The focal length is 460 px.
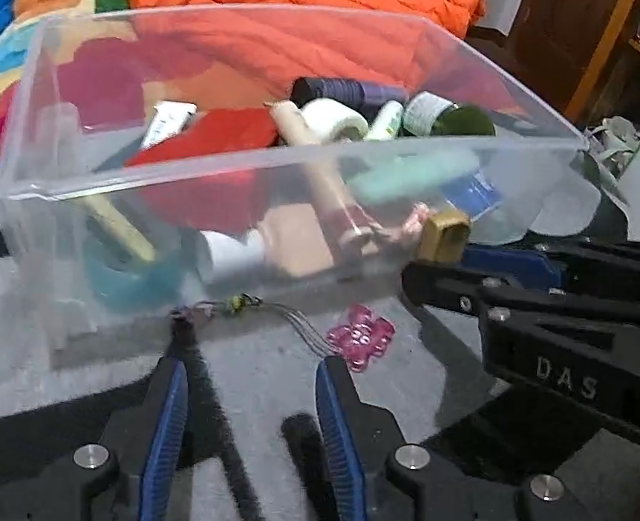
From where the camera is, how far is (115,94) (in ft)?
0.783

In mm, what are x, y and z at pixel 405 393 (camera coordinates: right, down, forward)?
(34, 51, 169)

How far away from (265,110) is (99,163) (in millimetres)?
105

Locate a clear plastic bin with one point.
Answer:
[283, 163]

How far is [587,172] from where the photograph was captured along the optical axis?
1.082ft

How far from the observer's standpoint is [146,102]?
0.826ft

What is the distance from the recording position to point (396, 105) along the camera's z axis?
0.962 feet

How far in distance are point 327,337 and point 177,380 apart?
0.085m

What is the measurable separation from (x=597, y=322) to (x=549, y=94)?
2306 millimetres

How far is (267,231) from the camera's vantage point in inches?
6.18

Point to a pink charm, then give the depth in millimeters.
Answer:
[361,334], 181 millimeters

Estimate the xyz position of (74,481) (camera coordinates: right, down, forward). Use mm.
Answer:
(-41, 39, 63)

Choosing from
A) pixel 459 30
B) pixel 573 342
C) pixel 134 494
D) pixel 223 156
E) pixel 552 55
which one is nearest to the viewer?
pixel 134 494

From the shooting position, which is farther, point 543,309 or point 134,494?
point 543,309

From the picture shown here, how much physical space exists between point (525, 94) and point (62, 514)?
0.272 m

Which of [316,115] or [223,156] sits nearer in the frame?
[223,156]

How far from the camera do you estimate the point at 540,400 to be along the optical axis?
0.177 m

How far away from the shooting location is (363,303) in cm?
19.6

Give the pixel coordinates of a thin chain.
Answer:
(245,308)

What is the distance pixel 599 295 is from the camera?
16.7 cm
